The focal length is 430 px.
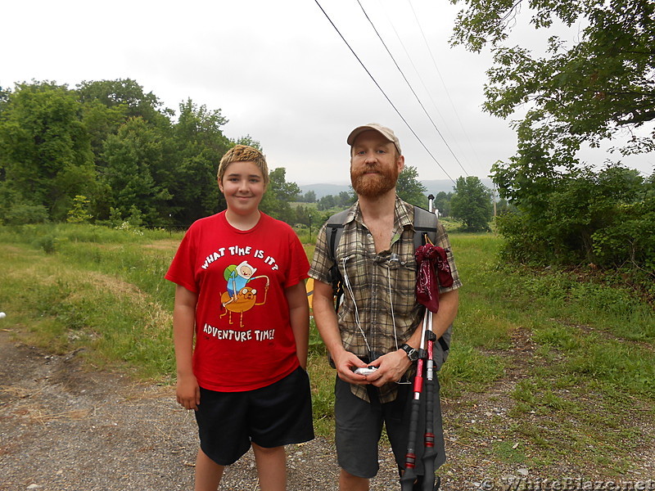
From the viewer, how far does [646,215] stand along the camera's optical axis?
817cm

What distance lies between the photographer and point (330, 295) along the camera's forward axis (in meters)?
2.27

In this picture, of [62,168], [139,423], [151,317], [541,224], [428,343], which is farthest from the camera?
[62,168]

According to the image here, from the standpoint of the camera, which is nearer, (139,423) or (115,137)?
(139,423)

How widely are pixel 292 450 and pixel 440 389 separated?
1.81 m

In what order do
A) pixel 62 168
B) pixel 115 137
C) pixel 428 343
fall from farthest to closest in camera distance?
pixel 115 137 > pixel 62 168 > pixel 428 343

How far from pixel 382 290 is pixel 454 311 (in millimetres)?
397

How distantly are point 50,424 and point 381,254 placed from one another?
365cm

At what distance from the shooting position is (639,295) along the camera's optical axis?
8.05 meters

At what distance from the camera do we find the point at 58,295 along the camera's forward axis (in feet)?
25.6

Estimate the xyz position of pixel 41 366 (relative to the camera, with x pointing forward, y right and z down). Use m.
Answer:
(5.33, -3.53, 1.49)

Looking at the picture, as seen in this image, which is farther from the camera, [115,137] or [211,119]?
[211,119]

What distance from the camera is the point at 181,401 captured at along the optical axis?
2174 millimetres

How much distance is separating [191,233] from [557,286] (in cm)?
890

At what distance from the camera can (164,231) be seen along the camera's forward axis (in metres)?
27.9

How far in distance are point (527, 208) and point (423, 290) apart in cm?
973

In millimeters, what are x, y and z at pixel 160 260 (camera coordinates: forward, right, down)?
(12094, -4682, 424)

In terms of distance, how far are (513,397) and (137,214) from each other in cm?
3567

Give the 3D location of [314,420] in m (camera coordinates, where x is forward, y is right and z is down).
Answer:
(3.88, -0.11, 1.57)

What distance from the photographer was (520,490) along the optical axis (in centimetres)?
297

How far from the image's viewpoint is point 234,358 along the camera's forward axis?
84.2 inches

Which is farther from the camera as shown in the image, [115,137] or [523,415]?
[115,137]

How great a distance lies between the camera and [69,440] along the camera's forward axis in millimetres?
3633
